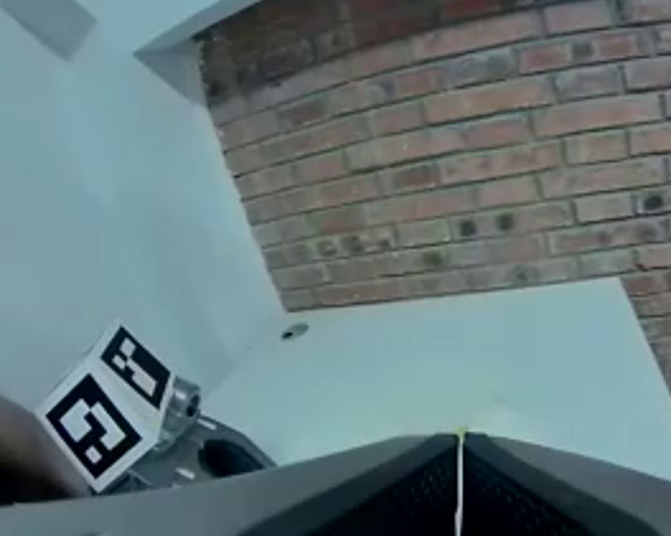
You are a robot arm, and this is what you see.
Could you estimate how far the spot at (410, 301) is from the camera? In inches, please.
33.1
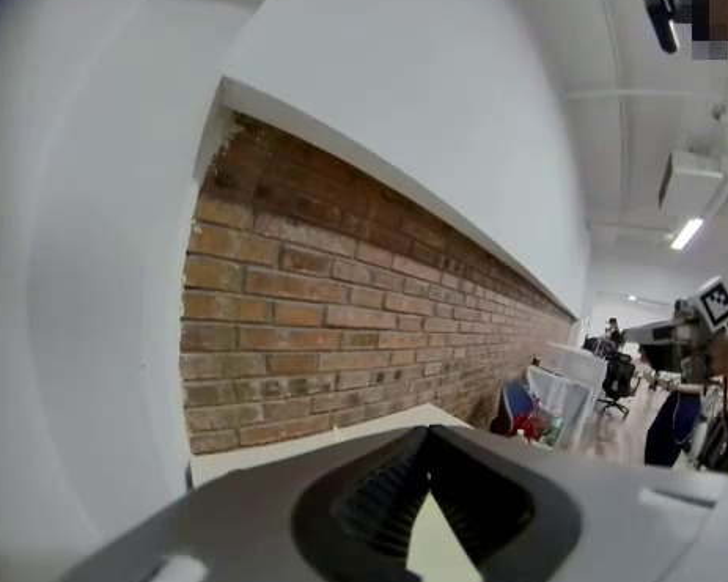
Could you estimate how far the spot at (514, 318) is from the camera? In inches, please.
51.9
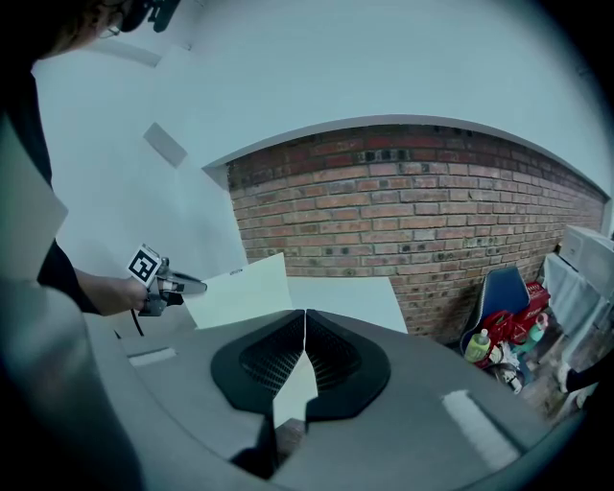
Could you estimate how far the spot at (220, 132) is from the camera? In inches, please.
18.7
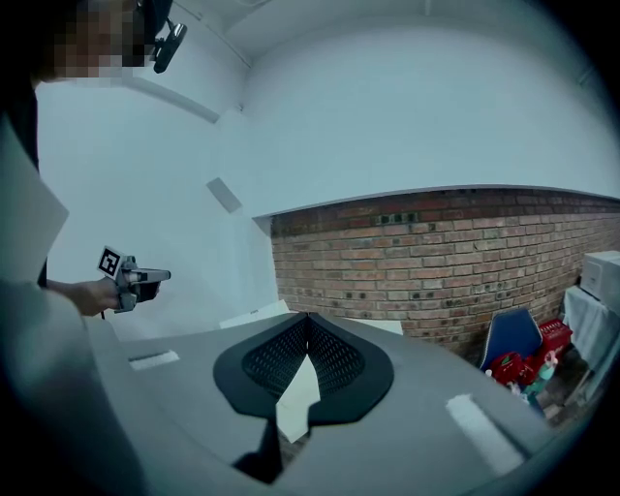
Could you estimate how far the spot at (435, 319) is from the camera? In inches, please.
23.5
